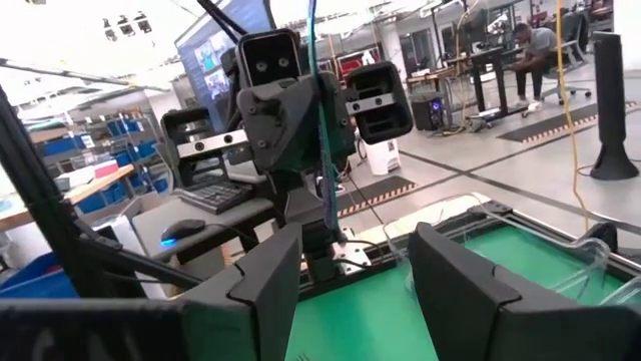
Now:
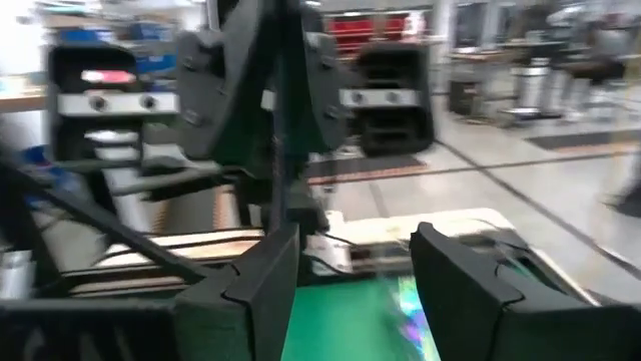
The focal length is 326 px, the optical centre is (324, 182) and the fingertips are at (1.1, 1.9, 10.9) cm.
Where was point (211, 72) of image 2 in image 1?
[265, 113]
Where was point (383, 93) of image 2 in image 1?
[371, 100]
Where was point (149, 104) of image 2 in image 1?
[228, 140]
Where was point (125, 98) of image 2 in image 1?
[214, 139]
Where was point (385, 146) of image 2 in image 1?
[377, 134]
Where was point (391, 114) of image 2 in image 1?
[379, 112]
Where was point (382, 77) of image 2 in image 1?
[368, 87]
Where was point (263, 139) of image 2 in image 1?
[305, 150]
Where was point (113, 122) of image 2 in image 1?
[208, 155]
